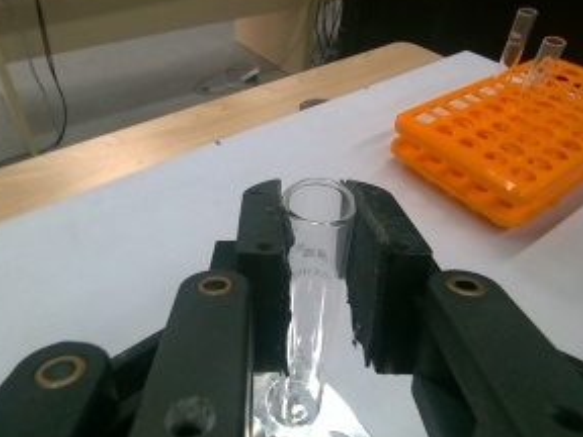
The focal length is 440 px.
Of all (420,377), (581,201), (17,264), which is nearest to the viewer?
(420,377)

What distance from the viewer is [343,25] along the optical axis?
146.5cm

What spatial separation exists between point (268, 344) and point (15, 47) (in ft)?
4.993

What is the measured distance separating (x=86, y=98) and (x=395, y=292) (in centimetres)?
194.8

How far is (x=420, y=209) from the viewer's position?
0.355 meters

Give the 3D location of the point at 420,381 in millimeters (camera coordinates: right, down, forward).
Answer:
(24, 30, 83)

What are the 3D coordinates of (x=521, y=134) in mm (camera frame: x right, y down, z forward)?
(182, -67, 357)

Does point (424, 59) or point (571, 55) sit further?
point (571, 55)

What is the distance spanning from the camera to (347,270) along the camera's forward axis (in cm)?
10.7

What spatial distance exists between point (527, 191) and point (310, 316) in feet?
0.830

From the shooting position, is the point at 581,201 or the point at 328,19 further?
the point at 328,19

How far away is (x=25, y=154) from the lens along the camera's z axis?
1.506 metres

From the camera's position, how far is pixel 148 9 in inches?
56.07

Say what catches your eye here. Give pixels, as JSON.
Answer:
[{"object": "clear glass test tube", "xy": [310, 274]}]

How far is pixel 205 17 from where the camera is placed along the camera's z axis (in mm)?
1564

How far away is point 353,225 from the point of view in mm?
100

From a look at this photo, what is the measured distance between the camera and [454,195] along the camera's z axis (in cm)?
35.1

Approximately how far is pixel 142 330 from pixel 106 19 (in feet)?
4.596
